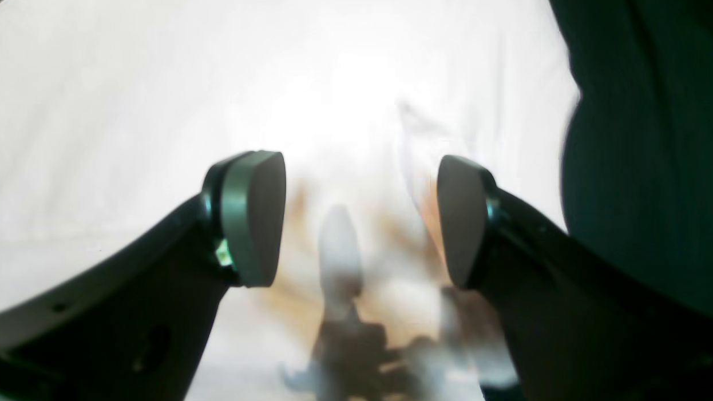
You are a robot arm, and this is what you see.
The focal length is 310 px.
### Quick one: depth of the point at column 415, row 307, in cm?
18.3 cm from the camera.

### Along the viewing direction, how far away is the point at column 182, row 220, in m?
The point at column 182, row 220 sits about 0.075 m away.

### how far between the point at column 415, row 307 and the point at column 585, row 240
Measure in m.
It's about 0.101 m.

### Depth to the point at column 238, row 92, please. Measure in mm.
Depth: 223 mm.

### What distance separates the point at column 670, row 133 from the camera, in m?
Approximately 0.170 m.

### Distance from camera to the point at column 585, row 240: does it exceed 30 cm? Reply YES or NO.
NO.

